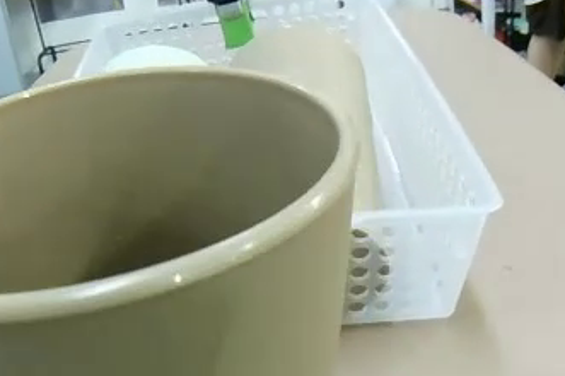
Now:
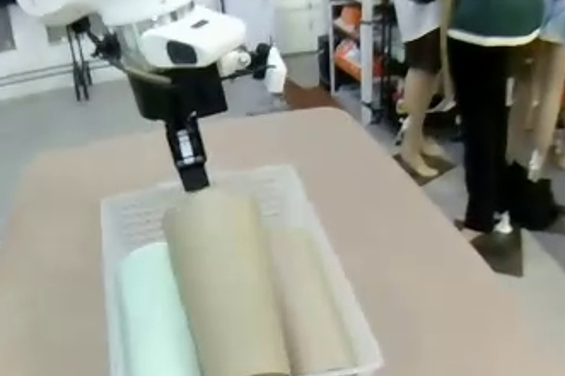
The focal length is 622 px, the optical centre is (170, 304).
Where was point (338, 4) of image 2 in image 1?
out of view
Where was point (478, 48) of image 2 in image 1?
out of view
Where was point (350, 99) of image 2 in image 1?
hidden
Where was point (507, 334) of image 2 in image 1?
out of view
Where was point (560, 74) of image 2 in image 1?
out of view
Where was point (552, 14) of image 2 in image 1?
out of view
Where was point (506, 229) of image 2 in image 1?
out of view
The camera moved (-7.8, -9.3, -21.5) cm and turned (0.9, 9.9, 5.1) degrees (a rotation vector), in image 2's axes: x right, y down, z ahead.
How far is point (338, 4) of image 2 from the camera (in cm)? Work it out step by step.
Match in image 1: out of view, so can't triangulate
Estimated depth ≈ 313.6 cm
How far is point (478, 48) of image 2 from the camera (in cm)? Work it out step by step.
Match in image 1: out of view, so can't triangulate
Estimated depth ≈ 166.8 cm
